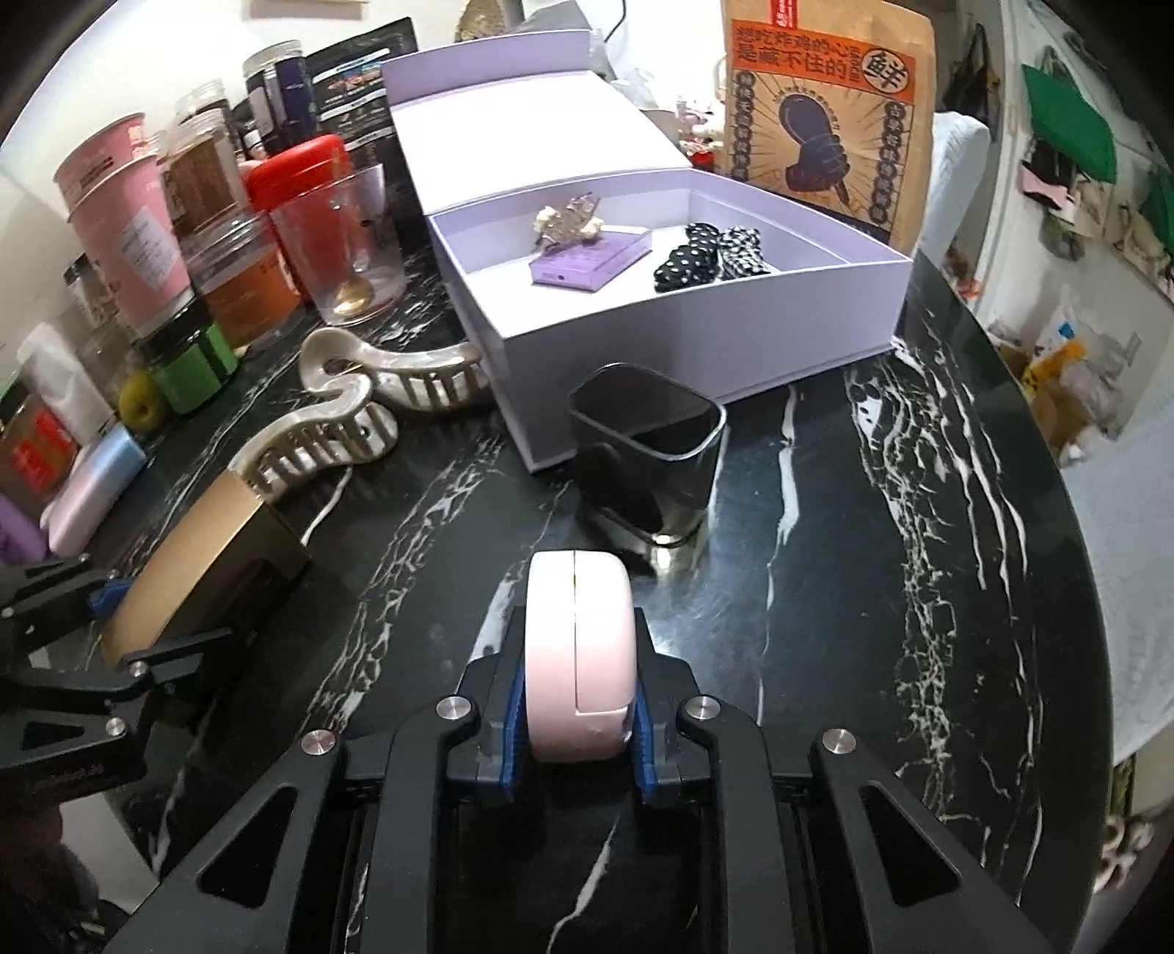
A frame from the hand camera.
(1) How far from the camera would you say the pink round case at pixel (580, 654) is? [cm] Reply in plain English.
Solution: The pink round case at pixel (580, 654) appears at a camera distance of 7.9 centimeters.
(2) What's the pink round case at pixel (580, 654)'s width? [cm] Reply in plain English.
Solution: The pink round case at pixel (580, 654) has a width of 2.1 centimeters.
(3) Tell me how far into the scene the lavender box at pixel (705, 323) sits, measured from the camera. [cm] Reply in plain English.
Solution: The lavender box at pixel (705, 323) lies at roughly 15.3 centimeters from the camera.
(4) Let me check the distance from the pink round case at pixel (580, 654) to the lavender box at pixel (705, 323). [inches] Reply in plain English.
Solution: The Euclidean distance from the pink round case at pixel (580, 654) to the lavender box at pixel (705, 323) measures 5.0 inches.
